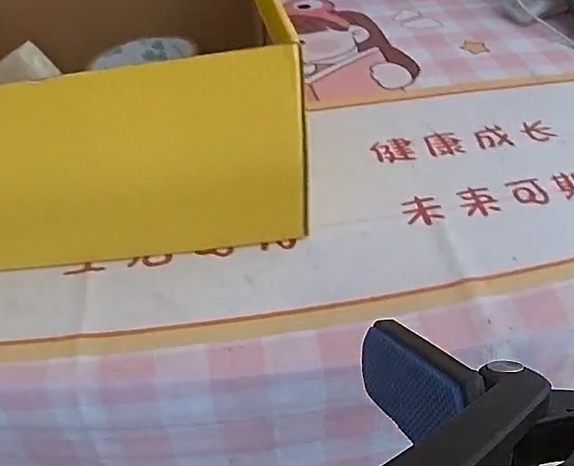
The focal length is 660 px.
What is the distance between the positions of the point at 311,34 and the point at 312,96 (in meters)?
0.117

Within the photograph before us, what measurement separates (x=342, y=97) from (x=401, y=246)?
170mm

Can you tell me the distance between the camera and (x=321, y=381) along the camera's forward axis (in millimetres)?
311

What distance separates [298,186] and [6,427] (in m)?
0.199

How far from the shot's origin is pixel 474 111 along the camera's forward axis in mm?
476

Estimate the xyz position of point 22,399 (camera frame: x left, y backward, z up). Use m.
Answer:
(0.126, -0.300, -0.085)

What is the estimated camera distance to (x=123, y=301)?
343 mm

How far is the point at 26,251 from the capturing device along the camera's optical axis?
352mm

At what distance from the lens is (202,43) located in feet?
1.648

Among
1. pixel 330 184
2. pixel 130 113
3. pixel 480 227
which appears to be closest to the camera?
pixel 130 113

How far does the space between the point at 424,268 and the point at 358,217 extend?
0.055 m

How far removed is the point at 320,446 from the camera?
341 mm

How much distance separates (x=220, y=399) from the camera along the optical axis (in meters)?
0.310

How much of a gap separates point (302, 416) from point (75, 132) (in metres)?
0.180

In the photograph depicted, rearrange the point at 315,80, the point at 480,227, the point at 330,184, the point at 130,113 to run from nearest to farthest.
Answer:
the point at 130,113, the point at 480,227, the point at 330,184, the point at 315,80

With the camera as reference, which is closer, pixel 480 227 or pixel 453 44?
pixel 480 227

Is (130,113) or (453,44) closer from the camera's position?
(130,113)

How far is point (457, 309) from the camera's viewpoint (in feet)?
1.094

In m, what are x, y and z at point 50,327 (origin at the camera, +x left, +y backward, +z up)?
(0.122, -0.328, -0.051)

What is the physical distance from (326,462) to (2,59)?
0.389 metres

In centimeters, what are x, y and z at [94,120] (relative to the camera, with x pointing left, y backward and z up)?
(9.2, -30.4, 5.4)

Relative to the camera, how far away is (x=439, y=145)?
446 mm

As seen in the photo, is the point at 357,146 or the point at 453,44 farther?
the point at 453,44
